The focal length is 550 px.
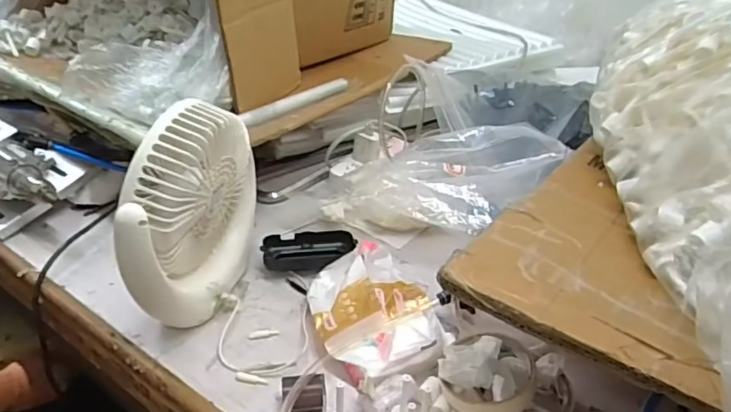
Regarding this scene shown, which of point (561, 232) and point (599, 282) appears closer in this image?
point (599, 282)

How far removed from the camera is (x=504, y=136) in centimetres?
77.0

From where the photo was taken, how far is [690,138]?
18.33 inches

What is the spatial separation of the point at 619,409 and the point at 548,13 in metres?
1.00

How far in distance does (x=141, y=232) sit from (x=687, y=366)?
417 millimetres

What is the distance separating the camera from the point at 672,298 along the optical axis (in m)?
0.40

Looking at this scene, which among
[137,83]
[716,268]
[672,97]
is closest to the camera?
[716,268]

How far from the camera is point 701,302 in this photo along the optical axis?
0.35m

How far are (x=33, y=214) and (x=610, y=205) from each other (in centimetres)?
66.8

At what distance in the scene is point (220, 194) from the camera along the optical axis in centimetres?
55.7

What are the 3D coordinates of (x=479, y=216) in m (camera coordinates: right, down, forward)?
(0.133, 0.012, 0.644)

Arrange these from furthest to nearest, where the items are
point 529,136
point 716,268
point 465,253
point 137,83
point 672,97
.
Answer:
point 529,136 → point 137,83 → point 672,97 → point 465,253 → point 716,268

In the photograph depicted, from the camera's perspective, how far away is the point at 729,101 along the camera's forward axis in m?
0.46

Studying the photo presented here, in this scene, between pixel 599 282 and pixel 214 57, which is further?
pixel 214 57

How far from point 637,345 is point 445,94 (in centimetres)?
54.6

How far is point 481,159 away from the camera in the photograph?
2.593ft

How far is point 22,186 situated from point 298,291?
367 millimetres

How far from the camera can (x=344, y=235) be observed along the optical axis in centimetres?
67.7

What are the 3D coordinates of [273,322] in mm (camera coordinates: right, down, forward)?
(-97, 123, 583)

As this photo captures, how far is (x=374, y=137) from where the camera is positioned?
2.613 feet

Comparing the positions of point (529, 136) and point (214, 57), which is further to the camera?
point (529, 136)

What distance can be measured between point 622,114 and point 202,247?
1.461 feet

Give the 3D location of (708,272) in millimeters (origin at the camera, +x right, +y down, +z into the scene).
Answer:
(226, 43, 363)
